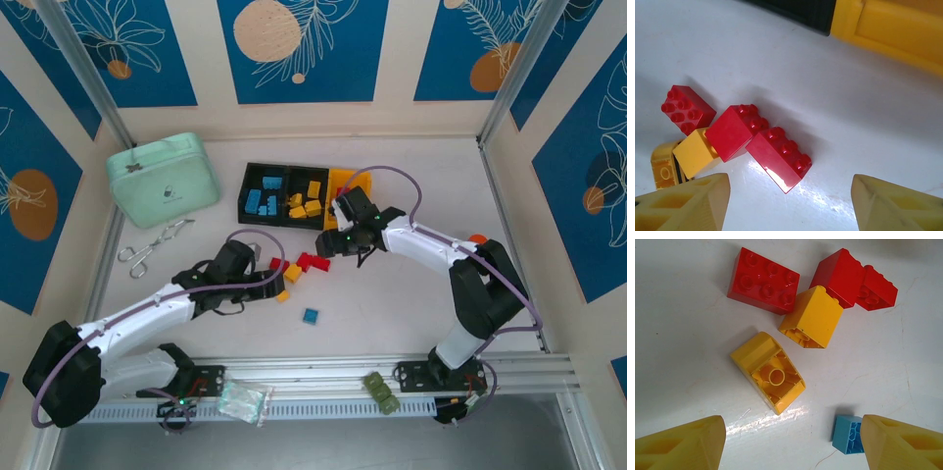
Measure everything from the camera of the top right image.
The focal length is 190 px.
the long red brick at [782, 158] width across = 4.7cm
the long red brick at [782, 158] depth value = 14.0cm
